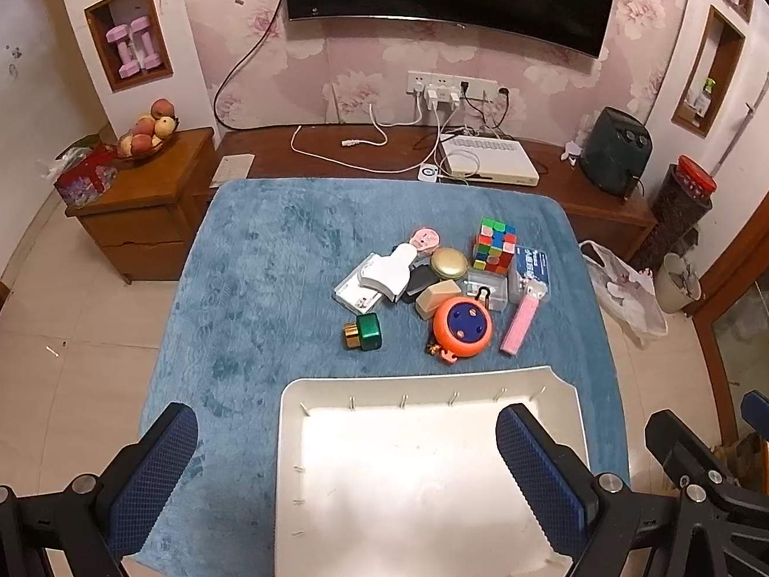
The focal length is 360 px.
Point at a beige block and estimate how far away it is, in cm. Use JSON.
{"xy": [436, 297], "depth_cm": 43.9}
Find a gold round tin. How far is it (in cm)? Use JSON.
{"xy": [449, 262], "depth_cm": 49.4}
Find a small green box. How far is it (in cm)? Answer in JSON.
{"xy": [364, 331], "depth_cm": 42.4}
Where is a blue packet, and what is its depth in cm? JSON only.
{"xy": [532, 268], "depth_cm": 46.4}
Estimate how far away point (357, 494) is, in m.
0.356
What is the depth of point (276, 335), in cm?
46.4
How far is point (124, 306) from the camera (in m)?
1.288
